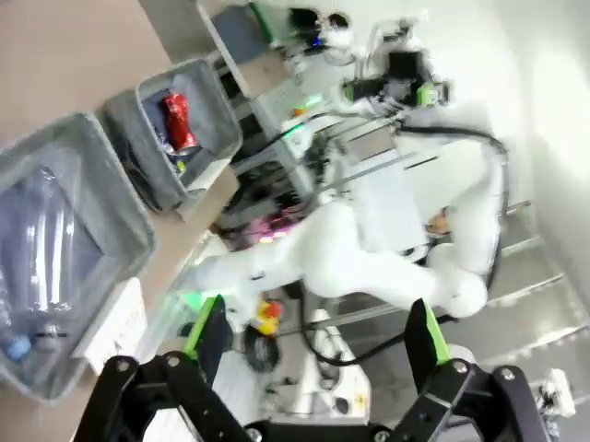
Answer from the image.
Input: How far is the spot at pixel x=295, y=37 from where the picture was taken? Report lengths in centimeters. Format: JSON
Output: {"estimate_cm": 173.2}
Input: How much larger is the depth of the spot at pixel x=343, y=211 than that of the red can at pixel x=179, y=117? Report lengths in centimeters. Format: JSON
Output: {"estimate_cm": 10.9}
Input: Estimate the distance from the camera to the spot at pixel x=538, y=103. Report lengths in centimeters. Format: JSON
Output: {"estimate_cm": 238.5}
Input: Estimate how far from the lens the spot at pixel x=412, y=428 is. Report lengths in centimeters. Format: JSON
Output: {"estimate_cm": 7.4}
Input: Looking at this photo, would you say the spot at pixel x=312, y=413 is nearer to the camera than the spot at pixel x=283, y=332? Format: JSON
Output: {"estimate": true}
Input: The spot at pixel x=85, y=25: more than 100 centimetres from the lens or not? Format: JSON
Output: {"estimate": false}
